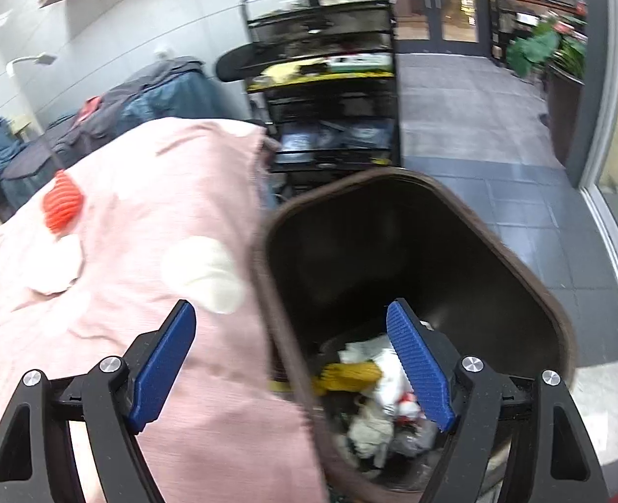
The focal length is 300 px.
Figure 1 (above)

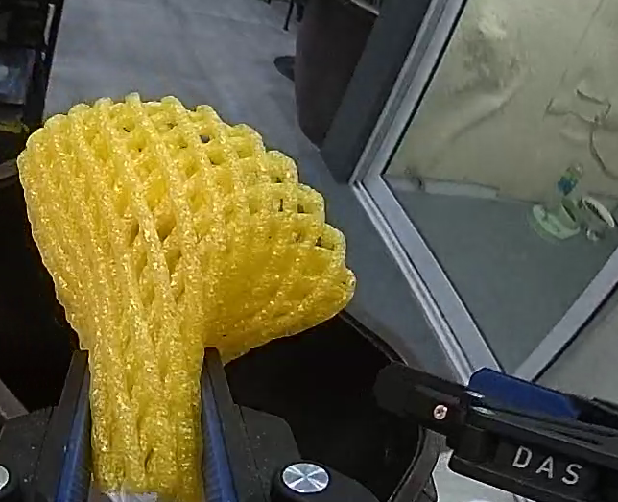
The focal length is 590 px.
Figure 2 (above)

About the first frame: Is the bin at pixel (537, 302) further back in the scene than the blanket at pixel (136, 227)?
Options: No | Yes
No
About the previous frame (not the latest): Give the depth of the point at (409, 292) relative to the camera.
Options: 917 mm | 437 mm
437 mm
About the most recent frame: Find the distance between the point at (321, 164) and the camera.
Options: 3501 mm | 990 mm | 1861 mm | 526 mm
1861 mm
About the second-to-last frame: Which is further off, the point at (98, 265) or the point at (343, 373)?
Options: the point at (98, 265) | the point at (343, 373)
the point at (343, 373)
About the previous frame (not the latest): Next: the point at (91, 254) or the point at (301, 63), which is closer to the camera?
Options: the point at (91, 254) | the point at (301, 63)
the point at (91, 254)
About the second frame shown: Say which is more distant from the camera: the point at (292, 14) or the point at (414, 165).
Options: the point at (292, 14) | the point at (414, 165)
the point at (292, 14)
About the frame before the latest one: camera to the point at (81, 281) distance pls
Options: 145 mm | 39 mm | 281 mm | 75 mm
281 mm
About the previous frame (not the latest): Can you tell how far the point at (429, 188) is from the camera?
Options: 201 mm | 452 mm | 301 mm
301 mm
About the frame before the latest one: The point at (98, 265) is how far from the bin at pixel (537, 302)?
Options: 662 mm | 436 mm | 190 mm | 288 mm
436 mm
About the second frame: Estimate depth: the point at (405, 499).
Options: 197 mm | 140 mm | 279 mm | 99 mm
279 mm
